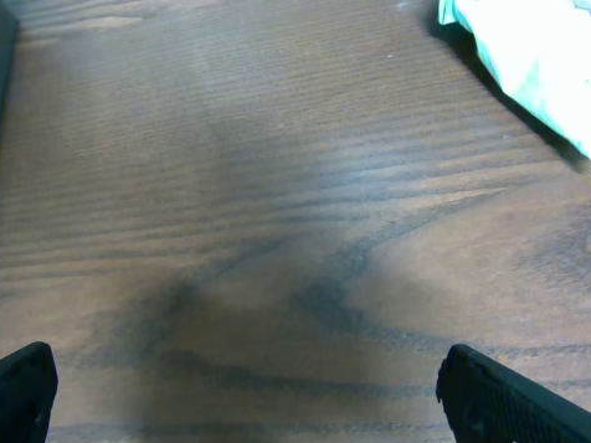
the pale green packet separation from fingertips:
20.2 cm
